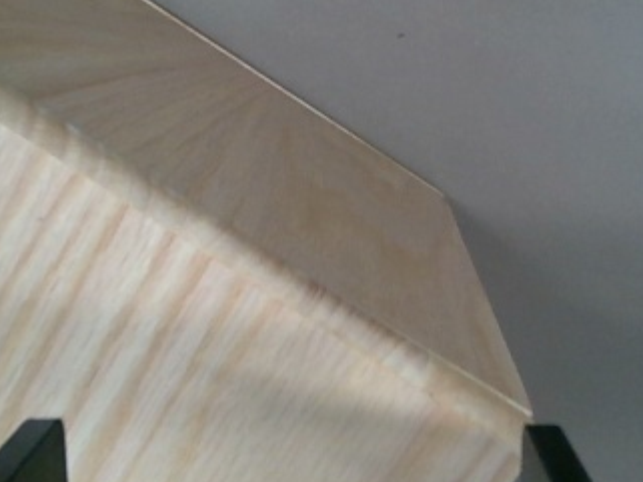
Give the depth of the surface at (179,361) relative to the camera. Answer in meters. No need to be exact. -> 0.19
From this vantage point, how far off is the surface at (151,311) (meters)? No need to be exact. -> 0.19
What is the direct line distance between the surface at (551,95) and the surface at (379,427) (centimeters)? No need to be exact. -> 28
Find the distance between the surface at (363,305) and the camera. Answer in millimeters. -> 194
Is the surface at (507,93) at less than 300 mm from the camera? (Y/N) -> N
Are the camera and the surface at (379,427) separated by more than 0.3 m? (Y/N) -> N
